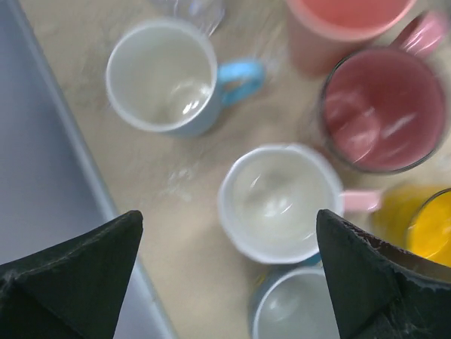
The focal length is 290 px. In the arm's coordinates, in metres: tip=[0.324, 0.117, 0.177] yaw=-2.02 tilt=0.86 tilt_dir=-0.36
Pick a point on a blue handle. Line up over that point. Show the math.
Blue handle: pixel (249, 71)
Spot straight below the gripper: (250, 196)
Error right in the image ≈ 0.005 m
Error up in the image ≈ 0.101 m
Image right, in the arm's axes = (cos(yaw), sin(yaw)) = (cos(-2.02), sin(-2.02)) = (-0.434, -0.901)
Image up, in the arm's axes = (-sin(yaw), cos(yaw)) = (0.901, -0.434)
Move = error right × image right + error up × image up = 0.005 × (-0.434, -0.901) + 0.101 × (0.901, -0.434) = (0.089, -0.048) m
New position = tip + move = (0.324, 0.117) + (0.089, -0.048) = (0.413, 0.069) m
Length of the move = √(0.089² + (-0.048)²) = 0.101 m
Already lined up (within 0.02 m)? 0.101 ≥ 0.02, so no
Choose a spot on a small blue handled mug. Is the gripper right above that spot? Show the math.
Small blue handled mug: pixel (167, 82)
Spot straight below the gripper: (250, 196)
Error right in the image ≈ -0.087 m
Error up in the image ≈ 0.118 m
Image right, in the arm's axes = (cos(yaw), sin(yaw)) = (cos(-2.02), sin(-2.02)) = (-0.434, -0.901)
Image up, in the arm's axes = (-sin(yaw), cos(yaw)) = (0.901, -0.434)
Move = error right × image right + error up × image up = -0.087 × (-0.434, -0.901) + 0.118 × (0.901, -0.434) = (0.144, 0.027) m
New position = tip + move = (0.324, 0.117) + (0.144, 0.027) = (0.468, 0.144) m
Length of the move = √(0.144² + 0.027²) = 0.147 m
Lined up (within 0.02 m)? 0.147 ≥ 0.02, so no
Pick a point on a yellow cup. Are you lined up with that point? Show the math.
Yellow cup: pixel (431, 220)
Spot straight below the gripper: (250, 196)
Error right in the image ≈ 0.180 m
Error up in the image ≈ -0.022 m
Image right, in the arm's axes = (cos(yaw), sin(yaw)) = (cos(-2.02), sin(-2.02)) = (-0.434, -0.901)
Image up, in the arm's axes = (-sin(yaw), cos(yaw)) = (0.901, -0.434)
Move = error right × image right + error up × image up = 0.180 × (-0.434, -0.901) + (-0.022) × (0.901, -0.434) = (-0.098, -0.153) m
New position = tip + move = (0.324, 0.117) + (-0.098, -0.153) = (0.226, -0.036) m
Length of the move = √((-0.098)² + (-0.153)²) = 0.182 m
Lined up (within 0.02 m)? 0.182 ≥ 0.02, so no
